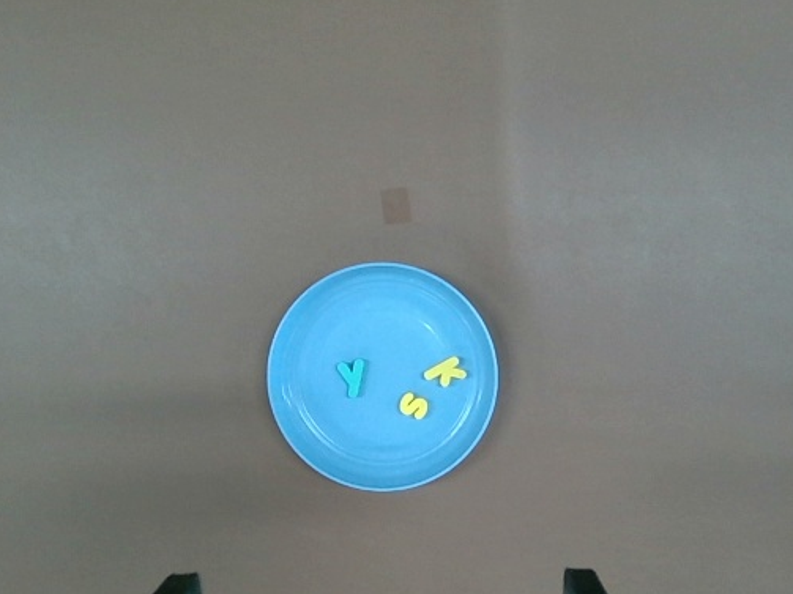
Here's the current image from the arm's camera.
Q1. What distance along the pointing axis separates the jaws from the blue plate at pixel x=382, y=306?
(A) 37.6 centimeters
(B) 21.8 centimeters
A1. (A) 37.6 centimeters

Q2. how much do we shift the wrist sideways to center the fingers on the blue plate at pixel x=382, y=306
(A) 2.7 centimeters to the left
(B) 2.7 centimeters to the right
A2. (A) 2.7 centimeters to the left

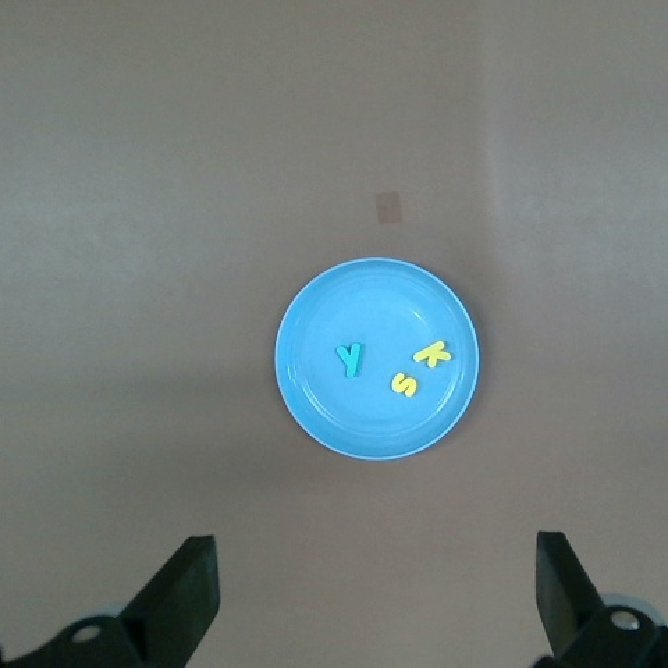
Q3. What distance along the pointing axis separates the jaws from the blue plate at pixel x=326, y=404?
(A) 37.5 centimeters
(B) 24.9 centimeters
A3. (A) 37.5 centimeters

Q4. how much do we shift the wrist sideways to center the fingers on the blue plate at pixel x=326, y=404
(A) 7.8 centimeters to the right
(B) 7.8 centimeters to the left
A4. (B) 7.8 centimeters to the left

